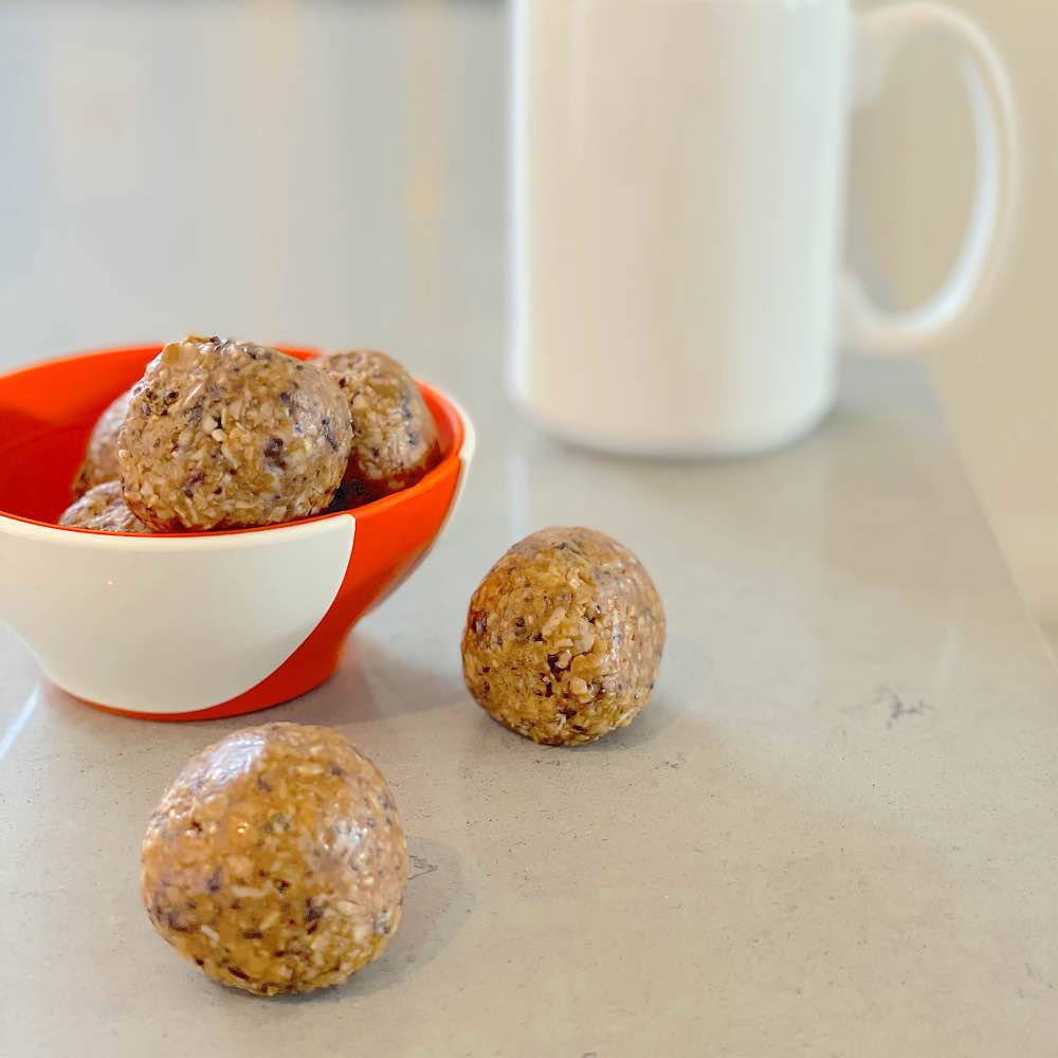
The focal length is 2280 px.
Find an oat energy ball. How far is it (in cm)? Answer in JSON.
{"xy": [276, 859], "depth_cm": 34.2}
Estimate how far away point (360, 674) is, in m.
0.449
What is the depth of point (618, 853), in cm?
38.8
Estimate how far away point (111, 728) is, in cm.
42.4
